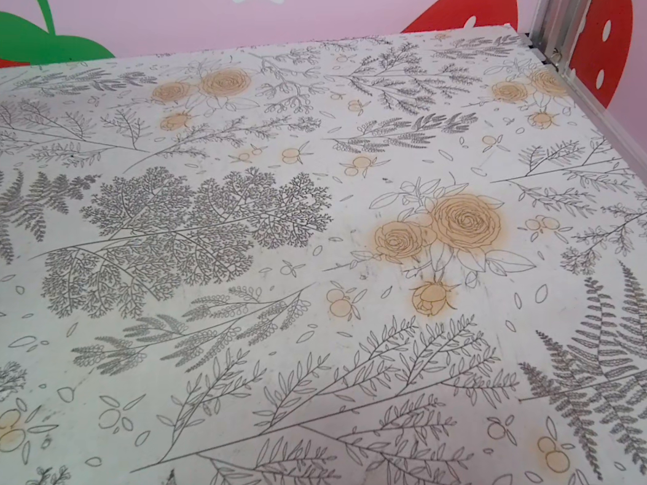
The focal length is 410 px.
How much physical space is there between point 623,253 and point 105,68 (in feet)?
1.341

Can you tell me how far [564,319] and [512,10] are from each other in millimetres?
322

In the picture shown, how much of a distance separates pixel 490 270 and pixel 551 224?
0.057 m

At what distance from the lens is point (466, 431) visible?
160 millimetres

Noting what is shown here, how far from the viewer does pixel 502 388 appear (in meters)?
0.171

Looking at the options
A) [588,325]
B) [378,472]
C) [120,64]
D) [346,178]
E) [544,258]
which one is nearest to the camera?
[378,472]

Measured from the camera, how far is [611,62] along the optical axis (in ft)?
1.107

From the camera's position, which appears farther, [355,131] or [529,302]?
[355,131]

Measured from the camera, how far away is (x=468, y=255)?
0.222 metres

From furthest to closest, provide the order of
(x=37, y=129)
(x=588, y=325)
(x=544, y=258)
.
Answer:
(x=37, y=129), (x=544, y=258), (x=588, y=325)

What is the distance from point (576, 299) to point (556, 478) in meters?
0.089

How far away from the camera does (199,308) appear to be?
0.211 m

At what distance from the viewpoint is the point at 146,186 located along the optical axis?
10.87 inches

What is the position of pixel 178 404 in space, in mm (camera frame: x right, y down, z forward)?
(-61, 65, 179)

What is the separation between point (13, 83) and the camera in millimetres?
370

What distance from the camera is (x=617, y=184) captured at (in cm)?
25.4

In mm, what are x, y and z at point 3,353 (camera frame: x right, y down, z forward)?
(-146, 49, 203)

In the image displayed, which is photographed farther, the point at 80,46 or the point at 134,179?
the point at 80,46

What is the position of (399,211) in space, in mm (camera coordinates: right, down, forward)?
(47, -17, 248)

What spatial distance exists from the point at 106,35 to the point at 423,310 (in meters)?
0.362

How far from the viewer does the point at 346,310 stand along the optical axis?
0.669 ft

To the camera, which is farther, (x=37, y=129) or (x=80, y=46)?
(x=80, y=46)

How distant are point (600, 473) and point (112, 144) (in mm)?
333
